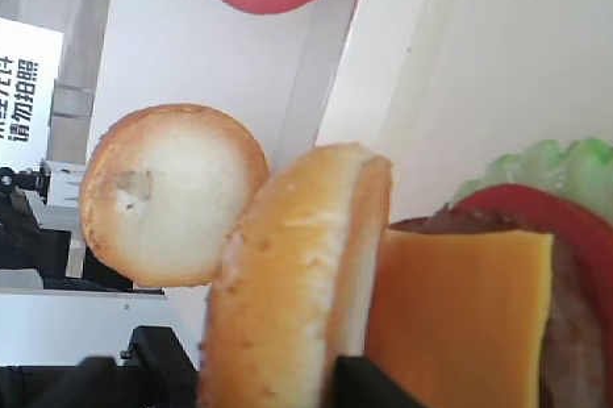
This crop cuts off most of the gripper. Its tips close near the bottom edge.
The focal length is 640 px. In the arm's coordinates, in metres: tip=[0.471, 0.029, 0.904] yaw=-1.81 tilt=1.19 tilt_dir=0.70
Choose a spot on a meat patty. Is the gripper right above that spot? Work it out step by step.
Meat patty: pixel (571, 373)
Going straight down, the gripper lands at: (223, 397)
Error right in the image ~ 0.026 m
Error up in the image ~ 0.005 m
Image right, in the arm's axes = (cos(yaw), sin(yaw)) = (cos(-1.81), sin(-1.81)) = (-0.237, -0.972)
Image up, in the arm's axes = (-sin(yaw), cos(yaw)) = (0.972, -0.237)
Move = error right * image right + error up * image up = 0.026 * (-0.237, -0.972) + 0.005 * (0.972, -0.237) = (-0.001, -0.026) m
Target = tip + move = (0.471, 0.029) + (-0.001, -0.026) = (0.470, 0.003) m
Length of the move = sqrt((-0.001)**2 + (-0.026)**2) = 0.026 m
Lined up (within 0.02 m)? 0.026 >= 0.02, so no
